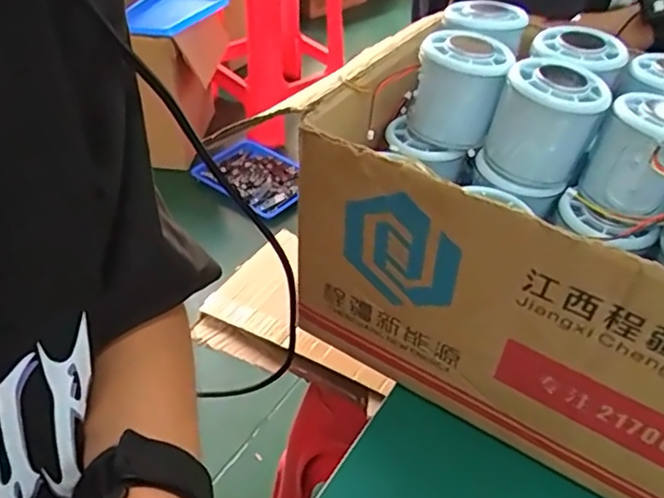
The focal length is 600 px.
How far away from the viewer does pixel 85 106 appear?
9.66 inches

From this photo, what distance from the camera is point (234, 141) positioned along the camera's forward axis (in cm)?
195.2

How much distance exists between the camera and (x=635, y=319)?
0.267 m

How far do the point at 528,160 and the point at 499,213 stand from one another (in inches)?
4.56

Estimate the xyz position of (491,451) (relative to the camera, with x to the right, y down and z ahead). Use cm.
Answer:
(10.3, 13.1, 38.7)

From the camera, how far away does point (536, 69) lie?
0.346 m

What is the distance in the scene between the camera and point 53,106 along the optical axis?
0.765 feet

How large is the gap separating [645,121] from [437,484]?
269 mm

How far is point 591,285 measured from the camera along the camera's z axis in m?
0.270

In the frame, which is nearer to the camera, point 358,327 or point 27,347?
point 27,347

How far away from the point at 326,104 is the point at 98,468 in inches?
8.61

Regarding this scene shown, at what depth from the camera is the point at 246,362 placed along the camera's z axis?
710 millimetres

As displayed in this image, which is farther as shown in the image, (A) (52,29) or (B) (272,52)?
(B) (272,52)

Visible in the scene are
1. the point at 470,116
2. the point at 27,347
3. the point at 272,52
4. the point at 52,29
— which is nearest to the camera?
the point at 52,29

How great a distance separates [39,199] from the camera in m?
0.235

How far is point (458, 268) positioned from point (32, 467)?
0.234 meters

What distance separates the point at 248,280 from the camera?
34.83 inches

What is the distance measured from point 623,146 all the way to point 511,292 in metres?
0.107

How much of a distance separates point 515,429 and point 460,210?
15.3 cm

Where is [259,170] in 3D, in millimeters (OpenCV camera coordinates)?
(-226, -248, 1885)

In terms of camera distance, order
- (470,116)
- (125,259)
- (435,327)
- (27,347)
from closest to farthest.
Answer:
(27,347), (125,259), (435,327), (470,116)

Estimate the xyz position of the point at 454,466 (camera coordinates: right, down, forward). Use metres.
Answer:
(0.083, 0.148, 0.407)
